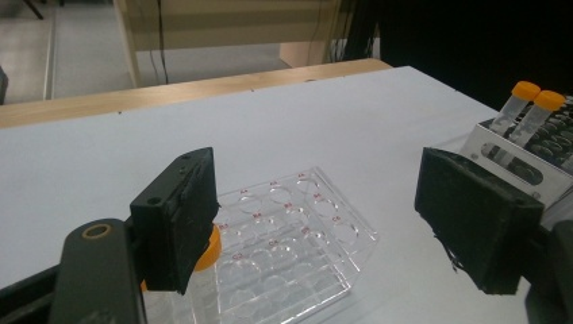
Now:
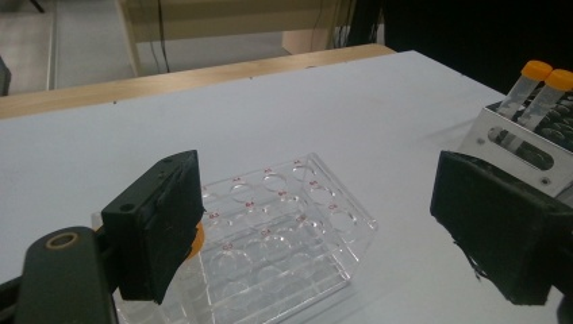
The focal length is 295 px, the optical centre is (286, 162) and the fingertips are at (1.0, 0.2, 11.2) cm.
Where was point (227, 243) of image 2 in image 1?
[236, 253]
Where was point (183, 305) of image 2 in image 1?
[194, 312]
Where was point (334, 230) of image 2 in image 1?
[337, 241]
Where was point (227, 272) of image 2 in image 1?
[236, 280]
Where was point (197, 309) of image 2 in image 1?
[208, 317]
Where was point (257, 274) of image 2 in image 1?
[263, 283]
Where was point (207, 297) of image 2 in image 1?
[217, 305]
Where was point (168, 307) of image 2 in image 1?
[179, 312]
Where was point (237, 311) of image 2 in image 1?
[243, 319]
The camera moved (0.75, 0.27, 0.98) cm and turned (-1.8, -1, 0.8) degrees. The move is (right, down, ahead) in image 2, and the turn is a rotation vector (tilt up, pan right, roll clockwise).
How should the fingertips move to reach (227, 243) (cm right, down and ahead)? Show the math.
In image 1: (236, 253)
Lens distortion: small
Corrected for the turn = (236, 253) rotated by (1.8, 1, -0.8) degrees = (243, 243)
Parallax in x = 243 − 227 = 16 px
Pixels from centre = 243 − 286 = -43 px
Depth = (focal length × move right − pixels from centre × move ahead) ÷ parallax = (295 × 0.75 − (-43) × 0.98) ÷ 16 = (221.25 − (-42.14)) ÷ 16 = 263.39 ÷ 16 = 16.5 cm
Right of the camera = (x − centre x) × depth ÷ focal length = (227 − 286) × 16.5 ÷ 295 = -3.3 cm
Down from the camera = (y − centre y) × depth ÷ focal length = (243 − 162) × 16.5 ÷ 295 = 4.5 cm
Offset = (right, down, depth) − fingertips = (-3.3, 4.5, 16.5) − (1.0, 0.2, 11.2) = (-4.3, 4.3, 5.3) cm
Between the fingers? no
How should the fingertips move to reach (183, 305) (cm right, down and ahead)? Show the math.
In image 1: (194, 312)
Lens distortion: small
Corrected for the turn = (194, 312) rotated by (1.8, 1, -0.8) degrees = (203, 301)
Parallax in x = 203 − 183 = 20 px
Pixels from centre = 203 − 286 = -83 px
Depth = (focal length × move right − pixels from centre × move ahead) ÷ parallax = (295 × 0.75 − (-83) × 0.98) ÷ 20 = (221.25 − (-81.34)) ÷ 20 = 302.59 ÷ 20 = 15.1 cm
Right of the camera = (x − centre x) × depth ÷ focal length = (183 − 286) × 15.1 ÷ 295 = -5.3 cm
Down from the camera = (y − centre y) × depth ÷ focal length = (305 − 162) × 15.1 ÷ 295 = 7.3 cm
Offset = (right, down, depth) − fingertips = (-5.3, 7.3, 15.1) − (1.0, 0.2, 11.2) = (-6.3, 7.1, 3.9) cm
Between the fingers? no
